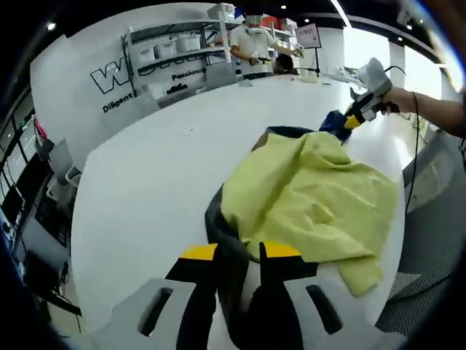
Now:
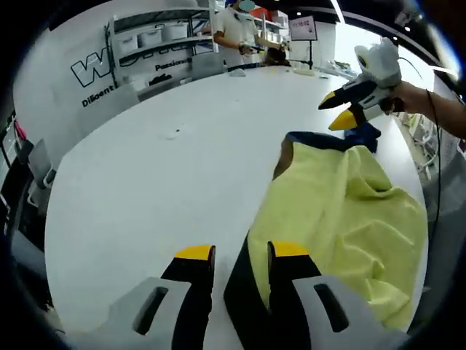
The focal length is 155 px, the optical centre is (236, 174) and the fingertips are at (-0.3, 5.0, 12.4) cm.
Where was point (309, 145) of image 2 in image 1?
[282, 135]
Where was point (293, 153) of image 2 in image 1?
[266, 141]
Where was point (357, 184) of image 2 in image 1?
[311, 158]
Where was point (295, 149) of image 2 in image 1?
[269, 138]
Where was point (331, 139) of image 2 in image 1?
[303, 130]
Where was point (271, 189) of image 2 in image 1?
[237, 168]
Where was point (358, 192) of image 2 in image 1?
[313, 164]
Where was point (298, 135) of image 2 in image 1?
[275, 129]
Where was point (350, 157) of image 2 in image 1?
[306, 139]
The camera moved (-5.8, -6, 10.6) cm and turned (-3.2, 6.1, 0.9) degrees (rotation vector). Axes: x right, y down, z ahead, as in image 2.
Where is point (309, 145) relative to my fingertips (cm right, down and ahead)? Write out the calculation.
In image 1: (282, 135)
Lens distortion: too large to triangulate
Depth ~ 24.6 cm
Right of the camera ~ 12.8 cm
Down from the camera ~ -5.1 cm
Offset = (right, down, depth) - fingertips = (12.8, -5.1, 24.6) - (-0.3, 5.0, 12.4) = (13.1, -10.1, 12.2) cm
Between the fingers? no
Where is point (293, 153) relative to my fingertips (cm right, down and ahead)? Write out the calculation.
In image 1: (266, 141)
Lens distortion: small
Corrected for the turn = (266, 141) rotated by (3.2, -6.1, -0.9) degrees = (249, 132)
Shift in x = 249 - 293 = -44 px
Pixels from centre = 249 - 236 = 13 px
Depth = (focal length * move right - pixels from centre * move ahead) / shift = (155 * (-5.8) - 13 * 10.6) / (-44) = (-899 - 137.8) / (-44) = -1036.8 / (-44) = 23.6 cm
Right of the camera ~ 9.1 cm
Down from the camera ~ -3.4 cm
Offset = (right, down, depth) - fingertips = (9.1, -3.4, 23.6) - (-0.3, 5.0, 12.4) = (9.4, -8.4, 11.2) cm
Between the fingers? no
